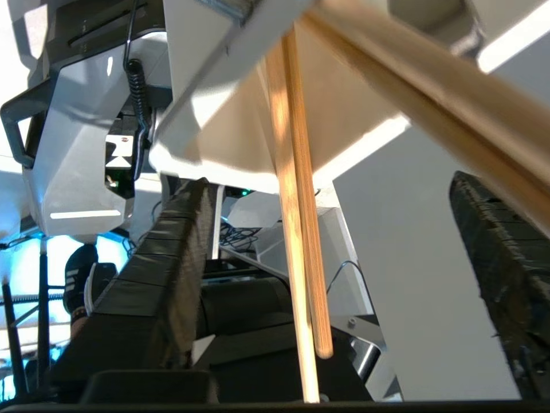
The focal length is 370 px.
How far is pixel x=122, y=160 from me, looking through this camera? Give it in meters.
0.717
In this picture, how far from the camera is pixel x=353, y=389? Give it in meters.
0.377
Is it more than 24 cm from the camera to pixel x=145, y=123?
yes
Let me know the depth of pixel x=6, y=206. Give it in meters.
1.123
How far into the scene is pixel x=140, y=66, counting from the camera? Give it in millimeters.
483
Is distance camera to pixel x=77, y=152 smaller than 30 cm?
no
